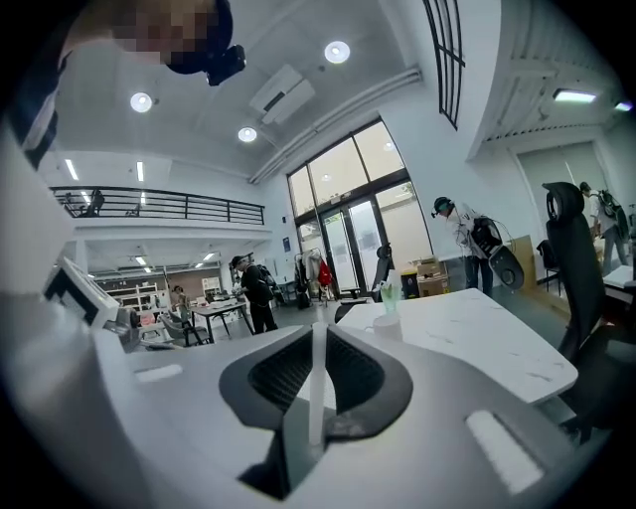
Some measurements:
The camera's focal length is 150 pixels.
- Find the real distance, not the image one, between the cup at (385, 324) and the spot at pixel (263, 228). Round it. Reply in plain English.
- From the cup at (385, 324) to the spot at pixel (263, 228) it is 4.9 meters.
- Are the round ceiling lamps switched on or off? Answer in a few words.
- Switched on
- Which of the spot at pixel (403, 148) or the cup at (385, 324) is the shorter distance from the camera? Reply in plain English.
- When the spot at pixel (403, 148) and the cup at (385, 324) are compared by distance to the camera, the closer is the cup at (385, 324).
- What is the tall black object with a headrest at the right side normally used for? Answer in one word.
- Sitting
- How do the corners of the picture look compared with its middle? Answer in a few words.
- Dark, almost black
